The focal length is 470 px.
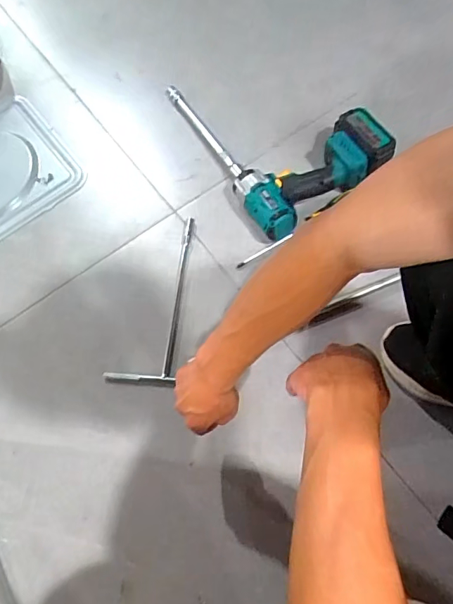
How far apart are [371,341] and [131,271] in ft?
1.28

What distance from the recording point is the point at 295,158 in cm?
87.6

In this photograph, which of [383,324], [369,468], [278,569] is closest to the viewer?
[369,468]

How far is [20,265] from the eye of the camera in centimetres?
77.4

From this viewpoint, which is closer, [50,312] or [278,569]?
[278,569]

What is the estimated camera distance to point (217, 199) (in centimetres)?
79.3

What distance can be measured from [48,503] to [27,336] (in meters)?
0.25

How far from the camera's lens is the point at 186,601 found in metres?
0.58

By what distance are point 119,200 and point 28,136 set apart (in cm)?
23.9

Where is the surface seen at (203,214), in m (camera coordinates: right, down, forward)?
(-0.039, -0.148, 0.786)

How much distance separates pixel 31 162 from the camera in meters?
0.86

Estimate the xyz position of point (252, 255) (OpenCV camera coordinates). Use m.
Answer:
(0.042, -0.076, 0.759)

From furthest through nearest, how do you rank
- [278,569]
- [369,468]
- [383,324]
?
[383,324]
[278,569]
[369,468]

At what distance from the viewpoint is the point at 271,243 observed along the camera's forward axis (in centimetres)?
75.2

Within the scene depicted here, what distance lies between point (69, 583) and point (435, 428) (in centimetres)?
52.7

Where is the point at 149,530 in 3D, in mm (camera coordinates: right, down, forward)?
(-102, 302, 618)

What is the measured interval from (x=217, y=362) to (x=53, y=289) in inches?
15.28

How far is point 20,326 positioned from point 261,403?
1.305 feet

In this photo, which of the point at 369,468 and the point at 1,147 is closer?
the point at 369,468

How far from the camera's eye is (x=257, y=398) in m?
0.67

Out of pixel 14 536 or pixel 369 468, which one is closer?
pixel 369 468

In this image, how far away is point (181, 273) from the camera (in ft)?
2.44

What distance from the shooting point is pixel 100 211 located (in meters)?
0.82
